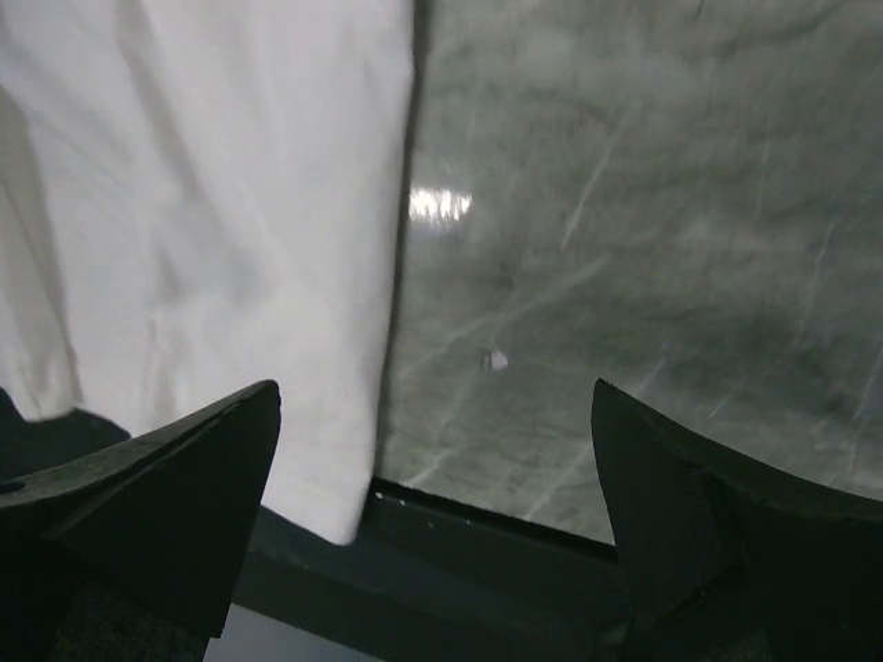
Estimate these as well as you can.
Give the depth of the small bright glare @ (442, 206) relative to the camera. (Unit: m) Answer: That's 0.183 metres.
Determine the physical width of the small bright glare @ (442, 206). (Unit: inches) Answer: About 0.4 inches, judging by the image.
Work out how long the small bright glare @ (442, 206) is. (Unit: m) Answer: 0.021 metres or so.
